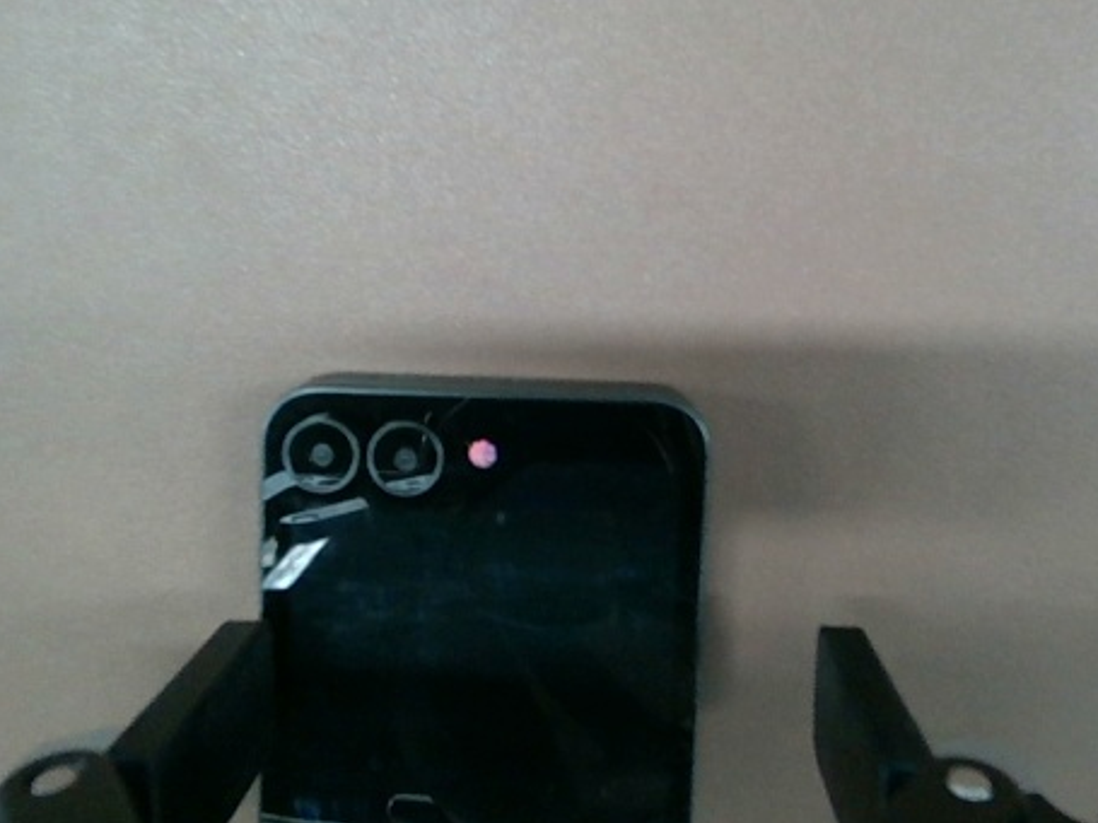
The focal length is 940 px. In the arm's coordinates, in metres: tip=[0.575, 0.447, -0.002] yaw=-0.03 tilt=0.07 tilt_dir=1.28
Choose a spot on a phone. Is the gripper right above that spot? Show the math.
Phone: pixel (481, 541)
Going straight down, the gripper lands at: (552, 650)
Error right in the image ≈ -0.010 m
Error up in the image ≈ 0.024 m
Image right, in the arm's axes = (cos(yaw), sin(yaw)) = (cos(-0.03), sin(-0.03)) = (1.000, -0.030)
Image up, in the arm's axes = (-sin(yaw), cos(yaw)) = (0.030, 1.000)
Move = error right × image right + error up × image up = -0.010 × (1.000, -0.030) + 0.024 × (0.030, 1.000) = (-0.009, 0.024) m
Goal = tip + move = (0.575, 0.447) + (-0.009, 0.024) = (0.566, 0.471) m
Length of the move = √((-0.009)² + 0.024²) = 0.026 m
Lined up (within 0.02 m)? 0.026 ≥ 0.02, so no
